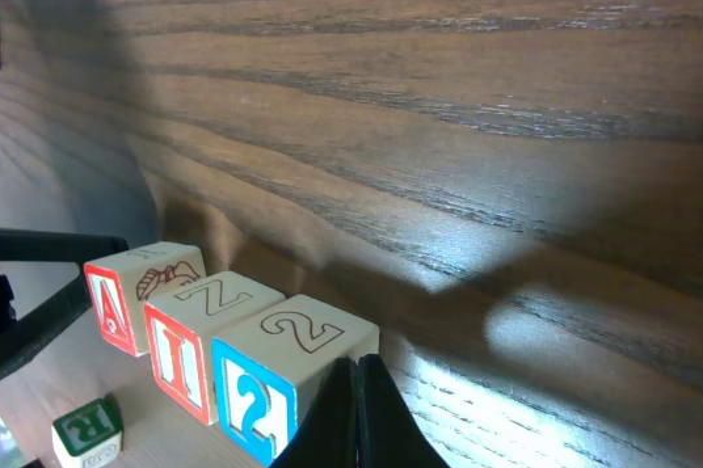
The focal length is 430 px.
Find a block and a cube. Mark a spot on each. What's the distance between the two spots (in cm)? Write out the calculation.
Block: at (190, 313), depth ~ 11.6 cm
Cube: at (274, 353), depth ~ 9.5 cm
Difference in the image plane ~ 2.7 cm
Depth difference = 11.6 - 9.5 = 2.1 cm
Straight-line distance = sqrt(difference in the image plane**2 + depth difference**2) = sqrt(2.7**2 + 2.1**2) = 3.4 cm
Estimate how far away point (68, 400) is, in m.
0.34
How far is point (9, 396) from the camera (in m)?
0.55
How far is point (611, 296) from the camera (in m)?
0.07
